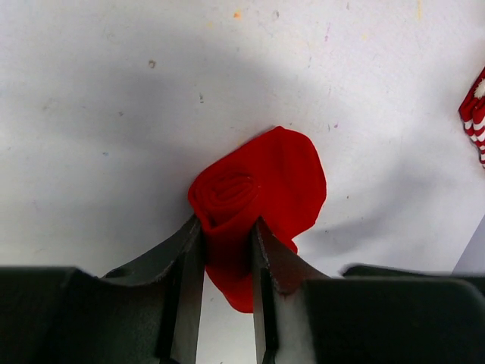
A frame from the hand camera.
Toward the striped sock seen at x=476, y=114, the roll seen at x=258, y=178 must move in the image in this vertical direction: up.
To line the striped sock seen at x=476, y=114 up with the gripper, the robot's other arm would have to move it in this image to the left.
For the striped sock seen at x=476, y=114 to get to the roll seen at x=258, y=178, it must be dragged across the image to the left.
